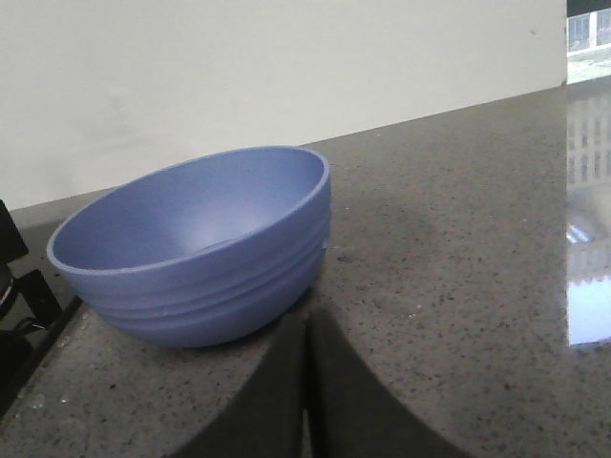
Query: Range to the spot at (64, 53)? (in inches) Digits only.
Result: 20.7
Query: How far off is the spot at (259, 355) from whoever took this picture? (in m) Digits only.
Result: 0.236
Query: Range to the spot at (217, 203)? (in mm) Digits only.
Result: 324
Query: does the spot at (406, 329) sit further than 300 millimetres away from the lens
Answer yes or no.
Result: no
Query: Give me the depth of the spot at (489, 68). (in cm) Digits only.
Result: 55.5
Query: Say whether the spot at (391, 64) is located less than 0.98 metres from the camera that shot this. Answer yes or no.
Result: yes
